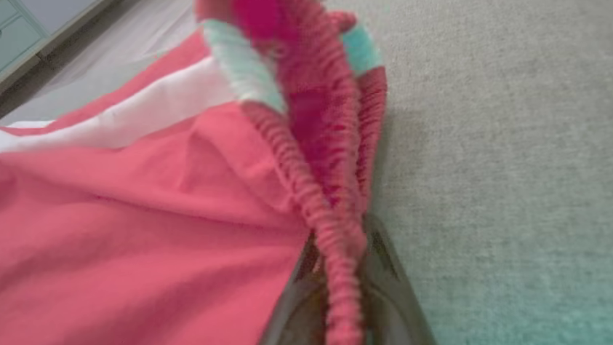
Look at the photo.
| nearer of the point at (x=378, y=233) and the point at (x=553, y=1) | the point at (x=378, y=233) |
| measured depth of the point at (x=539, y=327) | 7.0 cm |
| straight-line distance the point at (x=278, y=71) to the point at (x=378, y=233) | 5.3 cm |
